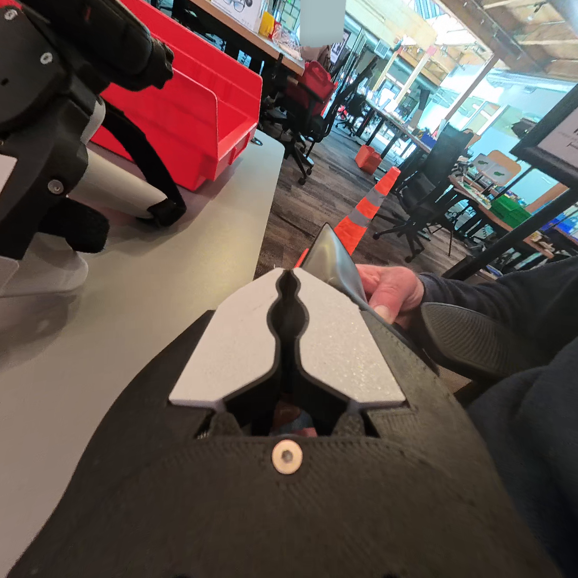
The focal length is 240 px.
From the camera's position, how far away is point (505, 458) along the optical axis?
0.157 metres

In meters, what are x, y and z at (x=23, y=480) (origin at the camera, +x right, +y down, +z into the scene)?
(-0.110, 0.079, 0.100)

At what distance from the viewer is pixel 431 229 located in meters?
3.655

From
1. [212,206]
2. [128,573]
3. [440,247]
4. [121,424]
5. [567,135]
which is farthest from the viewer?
[440,247]

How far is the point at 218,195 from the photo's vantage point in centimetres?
30.0

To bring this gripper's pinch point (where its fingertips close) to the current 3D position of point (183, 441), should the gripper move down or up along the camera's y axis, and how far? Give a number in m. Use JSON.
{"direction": "down", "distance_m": 0.045}

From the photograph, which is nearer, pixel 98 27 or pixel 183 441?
pixel 183 441

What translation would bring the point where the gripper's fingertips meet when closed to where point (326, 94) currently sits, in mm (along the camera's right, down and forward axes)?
(305, -1564, 1817)

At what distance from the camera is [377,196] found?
1.147 m

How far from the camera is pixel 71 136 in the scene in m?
0.107

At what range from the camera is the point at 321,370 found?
0.071 m

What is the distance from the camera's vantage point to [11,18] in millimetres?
111

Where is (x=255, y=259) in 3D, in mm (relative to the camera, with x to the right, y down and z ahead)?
(-36, -31, 256)

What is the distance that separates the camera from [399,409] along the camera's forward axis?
62mm

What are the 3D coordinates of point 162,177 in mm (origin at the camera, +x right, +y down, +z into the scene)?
(-110, -97, 211)

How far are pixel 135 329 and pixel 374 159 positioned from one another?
15.295 ft

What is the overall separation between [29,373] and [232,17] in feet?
5.741

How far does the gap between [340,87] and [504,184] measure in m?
1.945

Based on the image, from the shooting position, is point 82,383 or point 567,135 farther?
point 567,135

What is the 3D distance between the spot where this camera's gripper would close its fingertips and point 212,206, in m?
0.185

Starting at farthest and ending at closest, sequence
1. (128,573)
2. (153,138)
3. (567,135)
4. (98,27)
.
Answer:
(567,135) > (153,138) > (98,27) > (128,573)

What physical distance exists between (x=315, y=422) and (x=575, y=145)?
1.894ft

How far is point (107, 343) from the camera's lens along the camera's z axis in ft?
0.476

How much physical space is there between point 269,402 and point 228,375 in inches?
0.64

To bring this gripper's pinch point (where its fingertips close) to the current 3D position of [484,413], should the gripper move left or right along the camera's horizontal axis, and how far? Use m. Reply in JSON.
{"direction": "right", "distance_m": 0.151}

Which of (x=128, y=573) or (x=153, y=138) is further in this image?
(x=153, y=138)

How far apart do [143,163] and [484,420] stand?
33.7 cm
